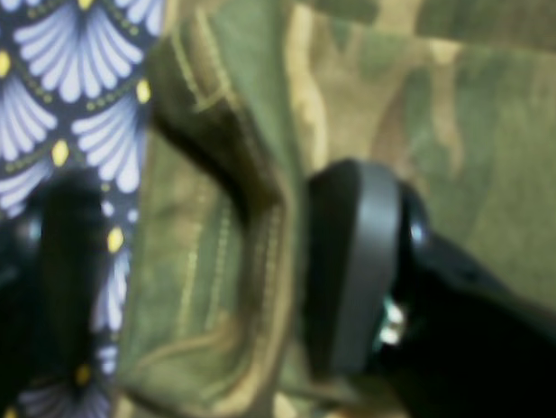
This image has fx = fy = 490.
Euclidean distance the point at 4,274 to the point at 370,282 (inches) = 2.4
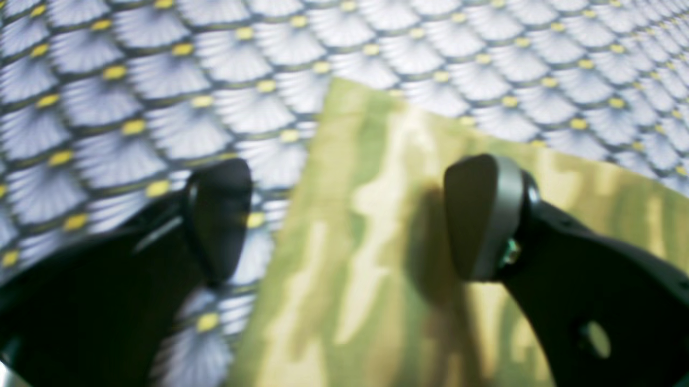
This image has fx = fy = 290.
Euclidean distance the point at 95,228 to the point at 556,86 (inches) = 8.7
